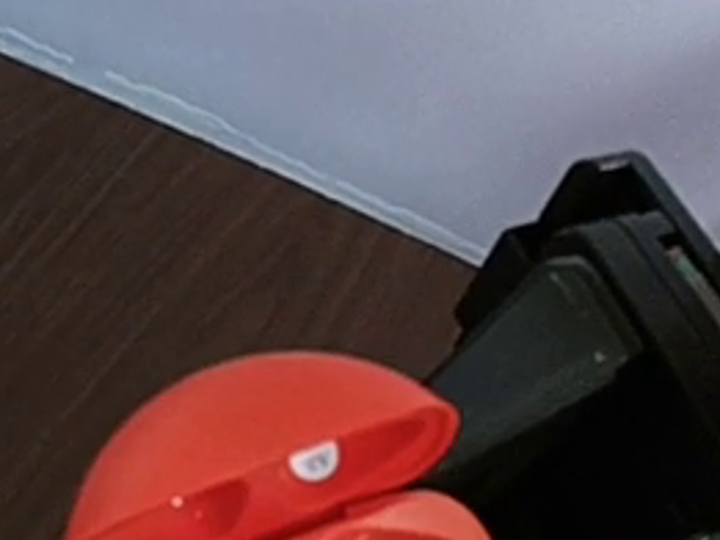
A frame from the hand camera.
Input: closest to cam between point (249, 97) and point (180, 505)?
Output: point (180, 505)
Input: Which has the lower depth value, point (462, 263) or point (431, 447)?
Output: point (431, 447)
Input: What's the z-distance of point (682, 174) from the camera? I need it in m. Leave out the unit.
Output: 0.609
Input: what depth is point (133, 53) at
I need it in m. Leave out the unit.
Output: 0.697
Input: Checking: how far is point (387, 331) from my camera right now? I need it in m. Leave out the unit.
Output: 0.562
